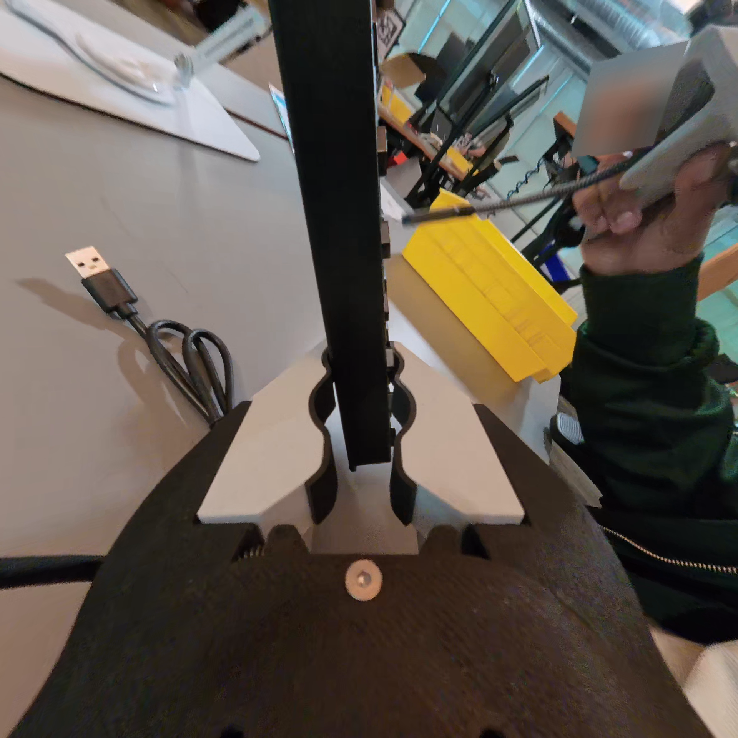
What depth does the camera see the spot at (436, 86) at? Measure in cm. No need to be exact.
426
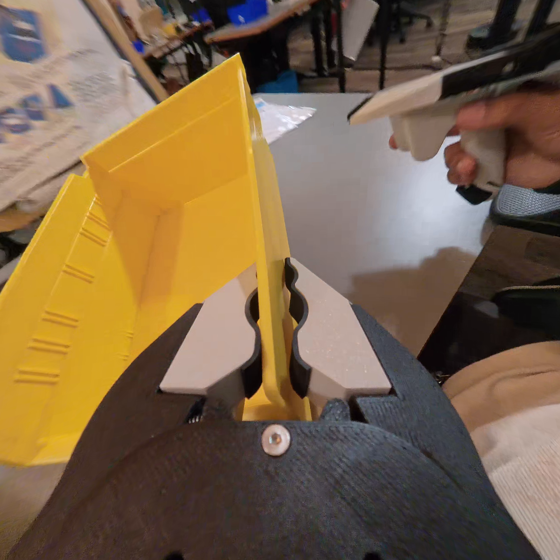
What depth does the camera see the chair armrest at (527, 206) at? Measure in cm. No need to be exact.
25
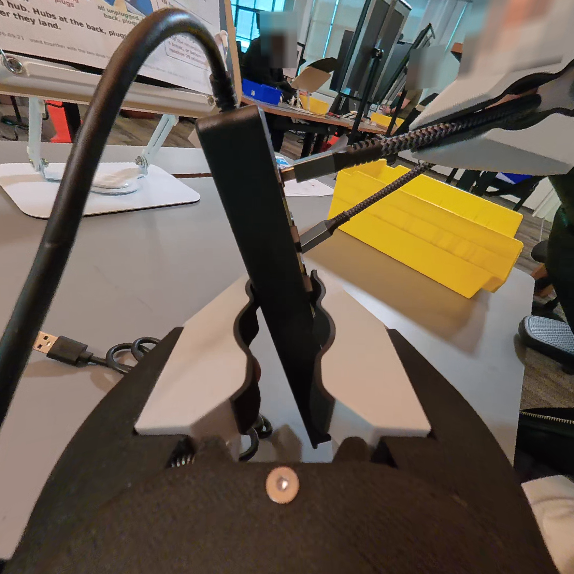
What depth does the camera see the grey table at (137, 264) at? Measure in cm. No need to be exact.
29
